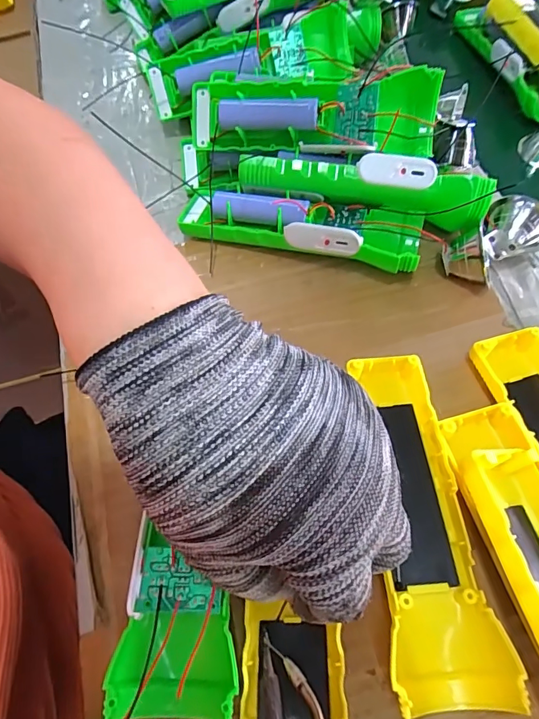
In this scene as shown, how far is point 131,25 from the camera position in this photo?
1.323 feet

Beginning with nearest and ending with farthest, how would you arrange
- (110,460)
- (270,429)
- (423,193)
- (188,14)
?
1. (270,429)
2. (110,460)
3. (423,193)
4. (188,14)

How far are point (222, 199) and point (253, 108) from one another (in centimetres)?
6.0

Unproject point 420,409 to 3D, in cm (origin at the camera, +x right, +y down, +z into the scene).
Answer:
(8.4, 2.8, 24.3)

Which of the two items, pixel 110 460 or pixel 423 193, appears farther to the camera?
pixel 423 193

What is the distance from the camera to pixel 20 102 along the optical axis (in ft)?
0.696

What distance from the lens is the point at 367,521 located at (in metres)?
0.131

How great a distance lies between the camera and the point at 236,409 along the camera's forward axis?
5.27 inches

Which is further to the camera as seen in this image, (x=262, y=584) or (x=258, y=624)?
(x=258, y=624)

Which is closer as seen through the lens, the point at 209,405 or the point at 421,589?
the point at 209,405

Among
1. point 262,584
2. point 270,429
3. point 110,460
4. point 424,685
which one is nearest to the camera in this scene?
point 270,429

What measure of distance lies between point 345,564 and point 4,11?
82.6 centimetres

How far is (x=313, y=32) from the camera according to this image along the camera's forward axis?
33.7 cm

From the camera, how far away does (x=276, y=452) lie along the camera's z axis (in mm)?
129

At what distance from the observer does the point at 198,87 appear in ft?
0.970

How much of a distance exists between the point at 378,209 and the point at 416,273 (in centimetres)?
4.9

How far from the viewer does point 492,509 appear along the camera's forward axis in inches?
7.66

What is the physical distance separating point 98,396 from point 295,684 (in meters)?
0.144

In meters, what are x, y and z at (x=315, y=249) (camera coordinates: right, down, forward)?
(0.030, -0.072, 0.284)

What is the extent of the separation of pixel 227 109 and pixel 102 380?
0.228 m

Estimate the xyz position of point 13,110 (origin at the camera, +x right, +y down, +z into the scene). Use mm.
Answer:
(-121, -118, 207)

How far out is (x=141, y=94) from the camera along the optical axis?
39.1 centimetres

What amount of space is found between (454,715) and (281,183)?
299mm
